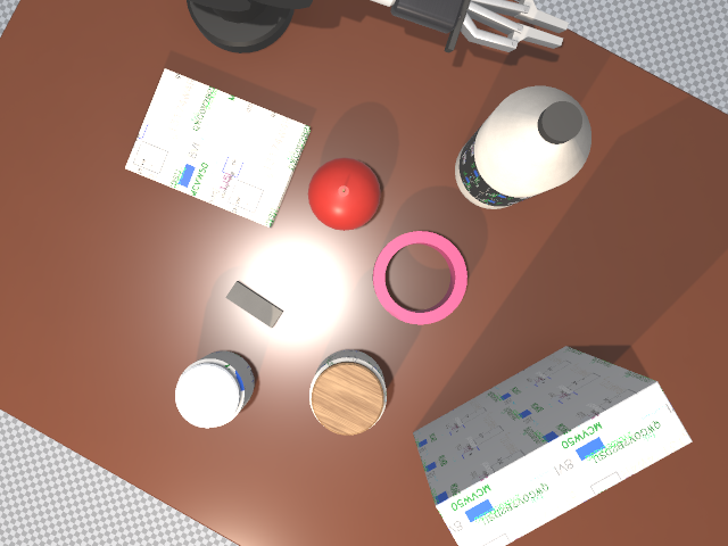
**Question:** If I drew a straight line from the jar seen at (214, 389) to the surface at (446, 307), how long would it be? (in centimeters) A rough figure will do. Digits only.
**Answer:** 26

**Question:** Let me know the depth of the bottle seen at (524, 148). (in centimeters) A rough figure will do. Digits only.
**Answer:** 65

**Question:** How far is the book seen at (217, 148) from me, looking through this camera? (in centimeters) A rough figure will do. Digits only.
**Answer:** 90

